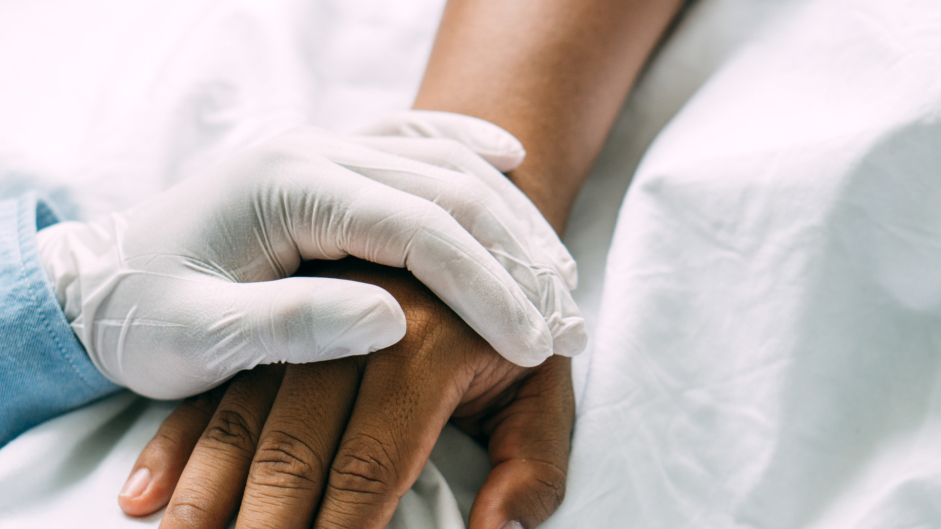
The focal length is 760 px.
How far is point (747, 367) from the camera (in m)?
0.242
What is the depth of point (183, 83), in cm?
30.6
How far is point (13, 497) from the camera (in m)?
0.214
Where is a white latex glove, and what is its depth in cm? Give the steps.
Location: (249, 249)
Endpoints: (59, 291), (509, 237)
Span in the image = sqrt((509 - 59)^2 + (291 - 237)^2) = 453 px
Physical span: about 13.5 cm
Distance = focal length * physical span / span in the image = 760 * 13.5 / 453 = 22.6 cm
